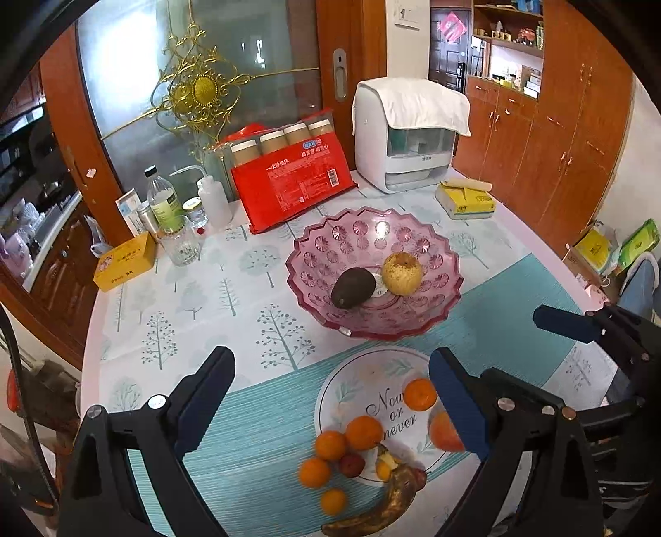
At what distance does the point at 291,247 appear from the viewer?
1.698 feet

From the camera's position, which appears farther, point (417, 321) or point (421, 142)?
point (421, 142)

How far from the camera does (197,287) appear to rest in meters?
0.462

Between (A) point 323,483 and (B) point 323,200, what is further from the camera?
(B) point 323,200

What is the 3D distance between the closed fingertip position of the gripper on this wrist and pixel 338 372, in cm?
23.8

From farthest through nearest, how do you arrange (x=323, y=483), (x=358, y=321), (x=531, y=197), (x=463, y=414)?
(x=531, y=197) → (x=358, y=321) → (x=323, y=483) → (x=463, y=414)

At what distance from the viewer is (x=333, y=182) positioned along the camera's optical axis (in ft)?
1.917

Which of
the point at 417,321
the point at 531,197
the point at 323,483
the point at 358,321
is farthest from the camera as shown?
the point at 531,197

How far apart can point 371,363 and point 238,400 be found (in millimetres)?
201

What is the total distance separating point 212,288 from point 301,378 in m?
0.253

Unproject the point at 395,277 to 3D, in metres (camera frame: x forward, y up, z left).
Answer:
(0.385, 0.004, -0.104)

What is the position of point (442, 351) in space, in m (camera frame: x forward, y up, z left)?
(0.101, -0.032, -0.050)

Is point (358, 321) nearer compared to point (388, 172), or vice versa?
point (358, 321)

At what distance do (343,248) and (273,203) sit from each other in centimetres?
18.6

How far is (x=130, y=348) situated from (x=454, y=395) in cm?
52.9

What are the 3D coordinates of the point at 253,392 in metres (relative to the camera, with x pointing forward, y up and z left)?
(0.330, -0.162, 0.108)

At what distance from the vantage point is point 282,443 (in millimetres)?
283

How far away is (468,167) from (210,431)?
100.96 inches

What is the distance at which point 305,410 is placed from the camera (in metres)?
0.313

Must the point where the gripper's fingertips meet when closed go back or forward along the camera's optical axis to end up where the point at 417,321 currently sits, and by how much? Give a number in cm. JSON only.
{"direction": "forward", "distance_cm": 20.1}

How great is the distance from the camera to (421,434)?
27.9 centimetres

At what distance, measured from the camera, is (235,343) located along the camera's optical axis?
382 millimetres

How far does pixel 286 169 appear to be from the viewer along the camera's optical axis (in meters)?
0.503

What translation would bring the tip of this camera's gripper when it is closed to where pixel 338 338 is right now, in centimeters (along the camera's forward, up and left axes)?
(25.2, -5.5, -1.5)

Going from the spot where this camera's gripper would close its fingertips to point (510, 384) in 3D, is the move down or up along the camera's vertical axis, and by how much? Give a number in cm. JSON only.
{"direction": "down", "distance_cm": 1.8}

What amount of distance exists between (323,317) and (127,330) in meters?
0.420

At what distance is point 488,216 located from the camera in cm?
55.8
